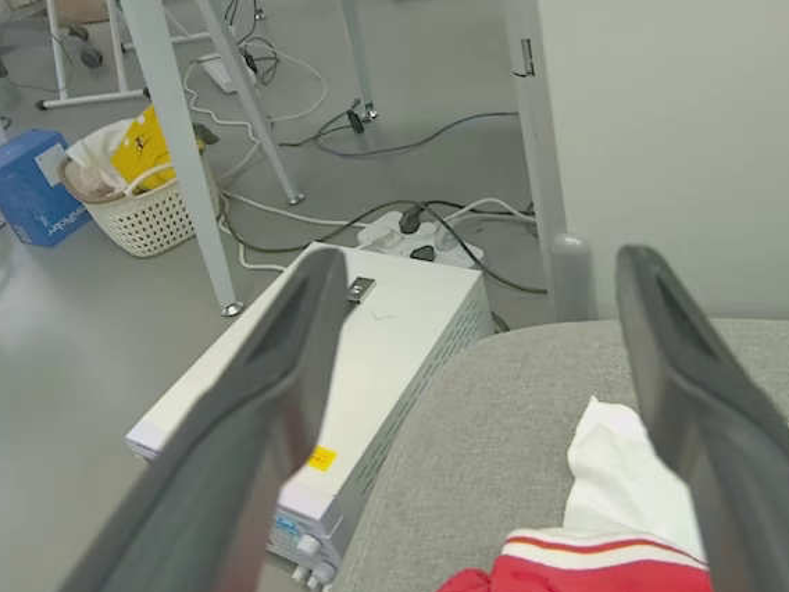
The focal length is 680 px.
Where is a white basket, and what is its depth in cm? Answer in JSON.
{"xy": [149, 225], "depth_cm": 125.4}
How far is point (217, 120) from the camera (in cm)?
175.5
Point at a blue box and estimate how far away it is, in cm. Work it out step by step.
Location: (43, 211)
Endpoints: (10, 139), (68, 235)
Apparent size = √((68 - 10)² + (235 - 139)²) = 112 px
True size ≈ 22.1 cm
Depth = focal length · true size / apparent size = 680 · 22.1 / 112 = 134.2 cm
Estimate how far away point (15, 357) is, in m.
1.137
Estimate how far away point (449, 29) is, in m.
1.984
